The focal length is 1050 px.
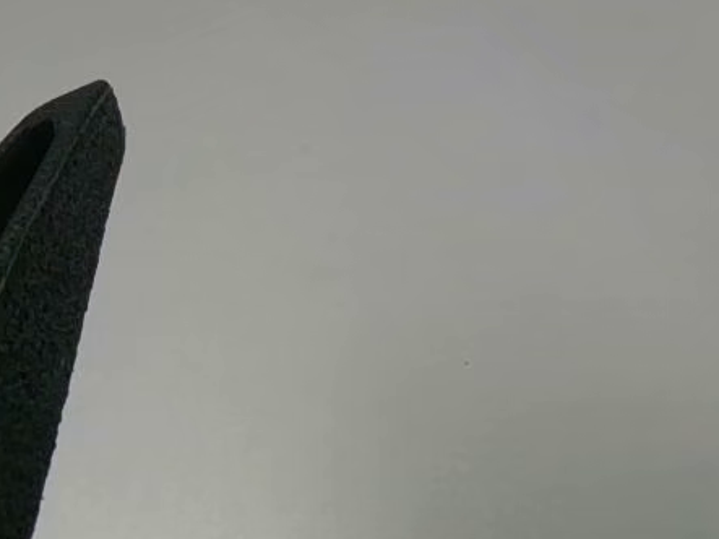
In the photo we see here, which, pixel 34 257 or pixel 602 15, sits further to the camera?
pixel 602 15

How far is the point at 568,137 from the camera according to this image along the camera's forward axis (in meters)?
0.308

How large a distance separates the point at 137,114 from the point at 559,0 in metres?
0.147

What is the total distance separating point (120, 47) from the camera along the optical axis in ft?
1.189

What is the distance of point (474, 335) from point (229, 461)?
0.216 feet

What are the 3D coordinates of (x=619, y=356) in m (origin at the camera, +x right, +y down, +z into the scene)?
(0.064, 0.021, 0.255)

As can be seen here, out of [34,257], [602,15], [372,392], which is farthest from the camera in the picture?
[602,15]

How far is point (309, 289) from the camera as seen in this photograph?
0.281 m

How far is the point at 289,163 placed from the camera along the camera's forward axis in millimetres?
315

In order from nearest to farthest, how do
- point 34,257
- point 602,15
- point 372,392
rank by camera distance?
point 34,257 < point 372,392 < point 602,15

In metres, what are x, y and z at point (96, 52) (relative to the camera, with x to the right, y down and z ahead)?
(-0.089, -0.075, 0.363)

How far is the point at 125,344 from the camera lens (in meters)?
0.277

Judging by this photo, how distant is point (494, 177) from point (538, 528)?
0.108 meters

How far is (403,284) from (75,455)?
0.089 meters

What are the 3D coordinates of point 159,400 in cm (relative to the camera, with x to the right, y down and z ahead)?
(-4.7, 3.1, 26.5)

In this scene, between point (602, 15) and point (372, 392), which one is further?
point (602, 15)

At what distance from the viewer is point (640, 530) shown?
225mm

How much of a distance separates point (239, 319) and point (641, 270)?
0.345 ft

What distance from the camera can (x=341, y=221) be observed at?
29.6 centimetres

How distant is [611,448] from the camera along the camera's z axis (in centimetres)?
23.9

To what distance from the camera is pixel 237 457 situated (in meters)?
0.251

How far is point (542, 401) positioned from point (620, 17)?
0.156m
